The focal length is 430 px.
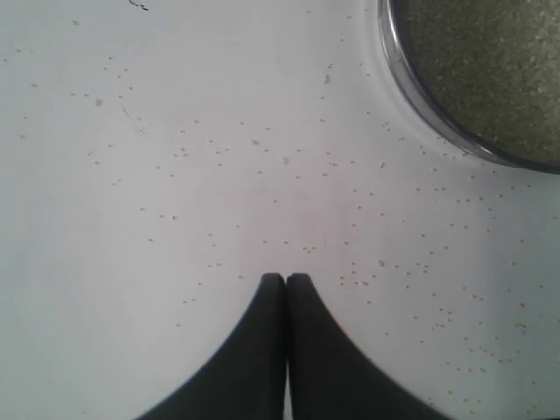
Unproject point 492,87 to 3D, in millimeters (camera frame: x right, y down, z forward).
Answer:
(137, -66, 279)

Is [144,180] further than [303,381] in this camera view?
Yes

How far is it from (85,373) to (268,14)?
0.867ft

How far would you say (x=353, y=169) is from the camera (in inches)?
11.14

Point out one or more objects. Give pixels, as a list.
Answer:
- sieve (420, 105)

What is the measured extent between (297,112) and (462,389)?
211 millimetres

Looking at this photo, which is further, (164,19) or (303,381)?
(164,19)

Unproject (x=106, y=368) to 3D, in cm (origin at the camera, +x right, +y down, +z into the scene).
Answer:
(-11.4, 11.7, 28.7)

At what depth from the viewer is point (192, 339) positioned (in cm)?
28.6

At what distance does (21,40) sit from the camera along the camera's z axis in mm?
283

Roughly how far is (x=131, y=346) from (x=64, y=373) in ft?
0.16

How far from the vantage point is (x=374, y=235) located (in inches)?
11.17

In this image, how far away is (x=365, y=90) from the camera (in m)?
0.28

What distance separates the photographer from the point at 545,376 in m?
0.28

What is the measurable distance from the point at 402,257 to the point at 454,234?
3.7 cm

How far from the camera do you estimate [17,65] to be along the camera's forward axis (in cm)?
28.3

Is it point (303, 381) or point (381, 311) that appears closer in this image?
point (303, 381)

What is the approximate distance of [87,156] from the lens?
0.28m
